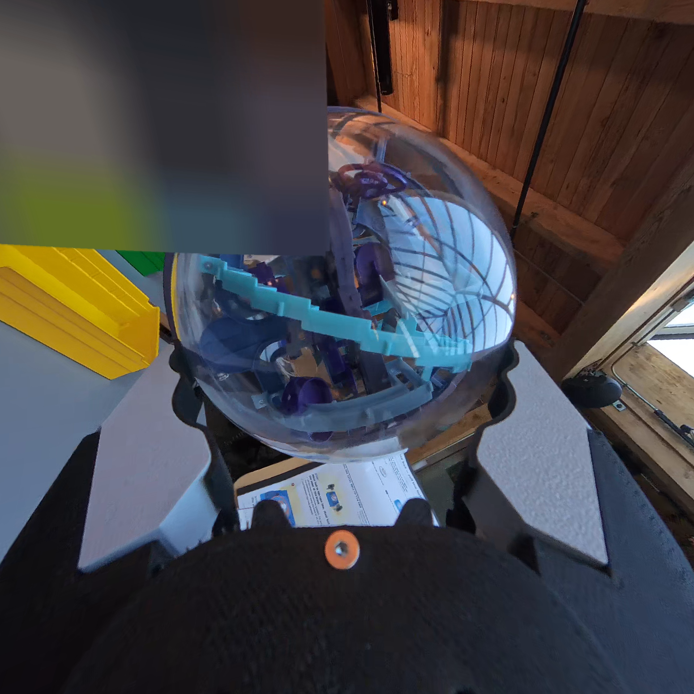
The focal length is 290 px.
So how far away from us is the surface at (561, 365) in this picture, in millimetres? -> Looks like 2478 mm.
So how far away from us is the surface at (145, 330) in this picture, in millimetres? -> Looks like 706 mm.
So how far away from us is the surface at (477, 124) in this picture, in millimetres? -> Looks like 2857 mm.
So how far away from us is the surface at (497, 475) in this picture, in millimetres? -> Looks like 66 mm.
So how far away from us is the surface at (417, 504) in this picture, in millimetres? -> Looks like 61 mm.
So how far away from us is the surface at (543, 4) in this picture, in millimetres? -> Looks like 1694 mm.
